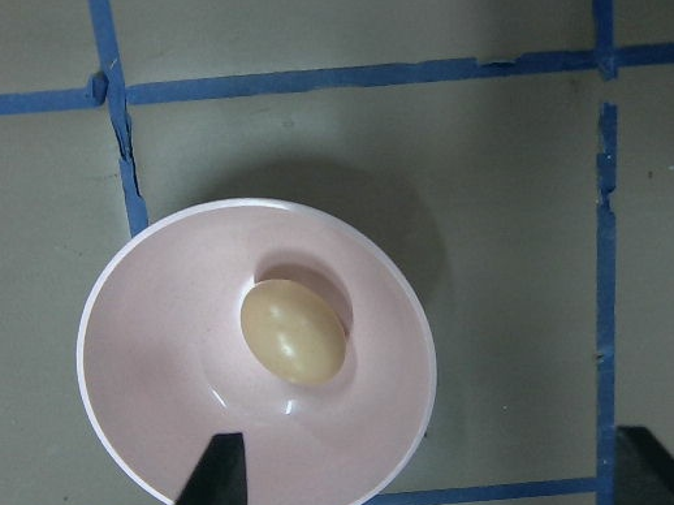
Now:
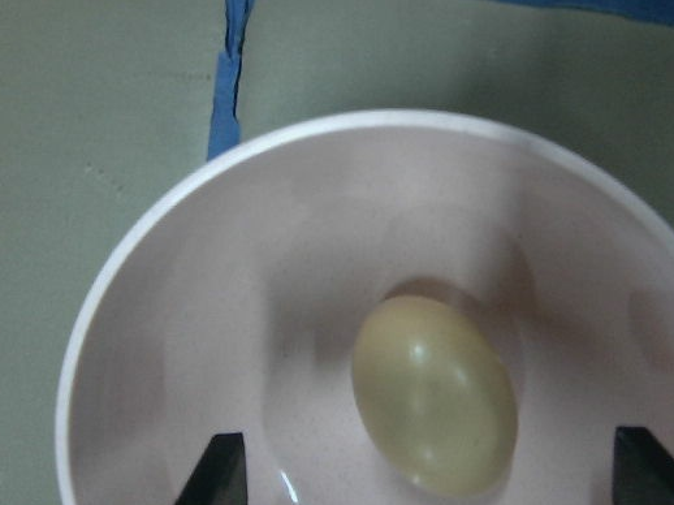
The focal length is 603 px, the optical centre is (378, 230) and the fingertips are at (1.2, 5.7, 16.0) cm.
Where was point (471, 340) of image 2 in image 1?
[306, 300]
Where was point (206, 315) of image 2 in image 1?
[148, 319]
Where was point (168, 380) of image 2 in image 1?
[138, 359]
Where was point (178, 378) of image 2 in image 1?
[144, 356]
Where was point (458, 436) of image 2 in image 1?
[311, 352]
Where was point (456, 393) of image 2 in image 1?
[303, 331]
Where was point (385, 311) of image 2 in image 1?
[252, 294]
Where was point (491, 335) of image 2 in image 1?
[322, 292]
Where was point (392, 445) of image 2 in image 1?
[274, 364]
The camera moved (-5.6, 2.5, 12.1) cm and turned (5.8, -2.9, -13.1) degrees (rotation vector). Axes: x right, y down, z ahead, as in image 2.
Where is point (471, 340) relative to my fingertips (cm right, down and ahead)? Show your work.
In image 1: (306, 300)
Lens distortion: small
Corrected for the turn = (306, 300) rotated by (-5.8, 2.9, 13.1) degrees = (315, 347)
Disparity in x = 315 - 471 = -156 px
Pixels from centre = 315 - 378 = -63 px
Depth = (focal length * move right - pixels from centre * move ahead) / disparity = (603 * (-5.6) - (-63) * 12.1) / (-156) = (-3376.8 - (-762.3)) / (-156) = -2614.5 / (-156) = 16.8 cm
Right of the camera = (x - centre x) * depth / focal length = (471 - 378) * 16.8 / 603 = 2.6 cm
Down from the camera = (y - centre y) * depth / focal length = (340 - 230) * 16.8 / 603 = 3.1 cm
Offset = (right, down, depth) - fingertips = (2.6, 3.1, 16.8) - (1.2, 5.7, 16.0) = (1.4, -2.6, 0.8) cm
Would closing now pinch that exact spot? no
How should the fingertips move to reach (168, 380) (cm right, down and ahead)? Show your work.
In image 1: (138, 359)
Lens distortion: small
Corrected for the turn = (138, 359) rotated by (-5.8, 2.9, 13.1) degrees = (138, 365)
Disparity in x = 138 - 168 = -30 px
Pixels from centre = 138 - 378 = -240 px
Depth = (focal length * move right - pixels from centre * move ahead) / disparity = (603 * (-5.6) - (-240) * 12.1) / (-30) = (-3376.8 - (-2904)) / (-30) = -472.8 / (-30) = 15.8 cm
Right of the camera = (x - centre x) * depth / focal length = (168 - 378) * 15.8 / 603 = -5.5 cm
Down from the camera = (y - centre y) * depth / focal length = (380 - 230) * 15.8 / 603 = 3.9 cm
Offset = (right, down, depth) - fingertips = (-5.5, 3.9, 15.8) - (1.2, 5.7, 16.0) = (-6.7, -1.8, -0.2) cm
Would closing now pinch that exact spot? no
